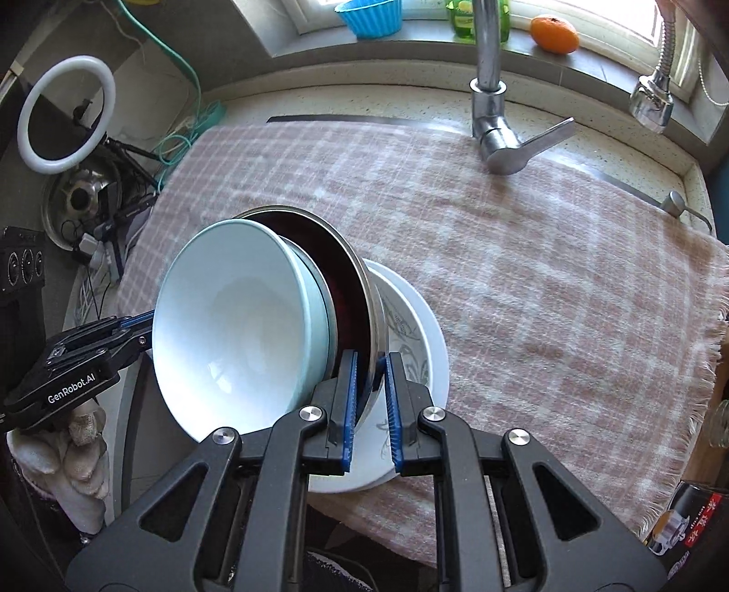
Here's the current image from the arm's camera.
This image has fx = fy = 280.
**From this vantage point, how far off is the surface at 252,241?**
Approx. 4.9 inches

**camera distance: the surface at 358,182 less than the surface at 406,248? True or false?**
False

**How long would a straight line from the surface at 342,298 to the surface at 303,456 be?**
Approx. 2.8 inches

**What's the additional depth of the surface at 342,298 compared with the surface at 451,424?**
Approx. 1.9 inches

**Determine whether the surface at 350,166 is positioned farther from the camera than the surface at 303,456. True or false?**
True

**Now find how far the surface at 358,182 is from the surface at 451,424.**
Approx. 10.7 inches

